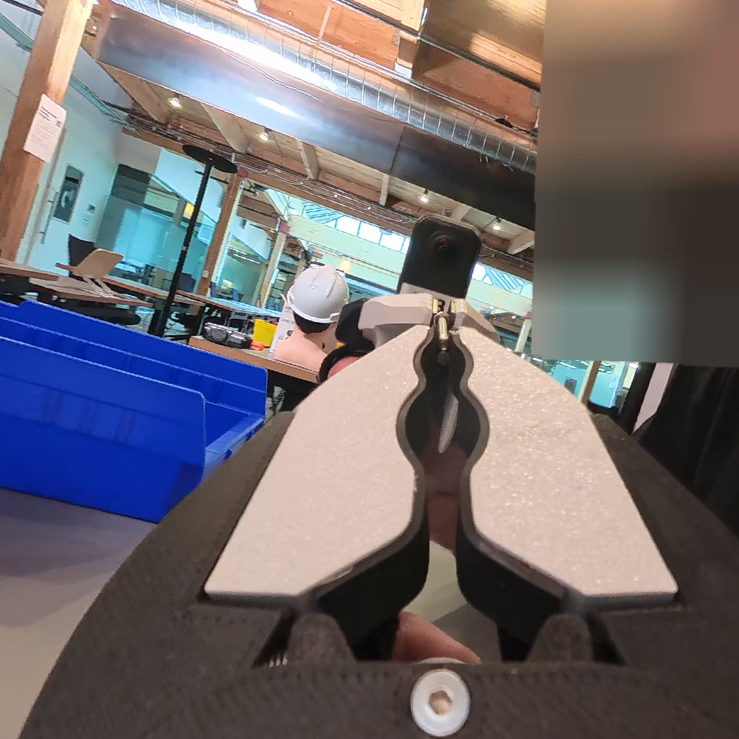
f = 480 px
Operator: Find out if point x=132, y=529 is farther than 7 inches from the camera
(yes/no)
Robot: Yes
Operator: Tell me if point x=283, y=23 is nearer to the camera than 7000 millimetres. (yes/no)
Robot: Yes
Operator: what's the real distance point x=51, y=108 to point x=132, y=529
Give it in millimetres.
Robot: 4763 millimetres
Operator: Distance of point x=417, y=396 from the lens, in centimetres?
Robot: 9.8 centimetres
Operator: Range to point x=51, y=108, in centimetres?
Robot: 406.3 centimetres
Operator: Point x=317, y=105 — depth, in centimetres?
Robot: 426.0 centimetres
